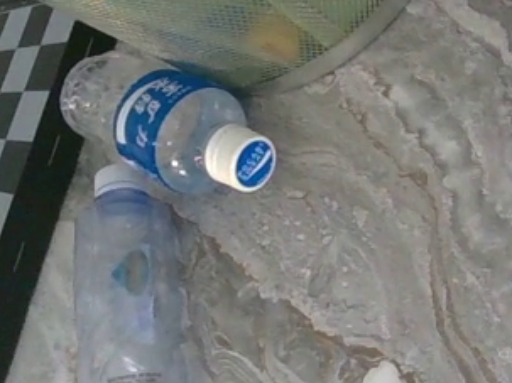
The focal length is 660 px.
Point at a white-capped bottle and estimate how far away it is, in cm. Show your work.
Location: (166, 118)
Opposite edges: (142, 170), (198, 77)
Span in the image = sqrt((198 - 142)^2 + (170 - 77)^2) = 109 px
Physical span: about 5.8 cm
Depth = focal length * physical span / span in the image = 660 * 5.8 / 109 = 35.1 cm
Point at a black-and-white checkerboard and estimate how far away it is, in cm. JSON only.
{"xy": [12, 142], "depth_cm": 49.3}
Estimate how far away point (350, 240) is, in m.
0.313
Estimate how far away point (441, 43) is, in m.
0.320
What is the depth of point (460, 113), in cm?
29.8
